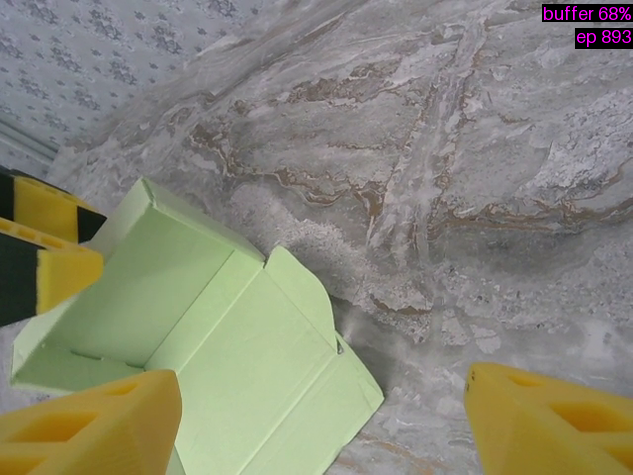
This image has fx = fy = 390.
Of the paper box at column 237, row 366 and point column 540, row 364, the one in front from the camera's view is point column 540, row 364.
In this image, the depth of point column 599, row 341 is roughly 16.9 cm.
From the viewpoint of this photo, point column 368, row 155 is 29.4 cm away.
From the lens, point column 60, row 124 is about 75.8 cm away.
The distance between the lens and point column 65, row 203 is 27.1 cm.
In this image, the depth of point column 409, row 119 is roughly 28.6 cm.
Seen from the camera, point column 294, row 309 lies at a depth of 27.2 cm.
